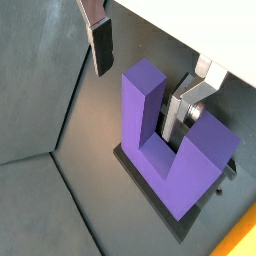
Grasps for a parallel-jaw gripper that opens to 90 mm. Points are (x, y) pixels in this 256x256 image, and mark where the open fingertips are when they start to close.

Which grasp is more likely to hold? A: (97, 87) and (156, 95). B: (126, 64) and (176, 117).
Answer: B

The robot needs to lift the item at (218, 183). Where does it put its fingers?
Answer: [[179, 127], [220, 197]]

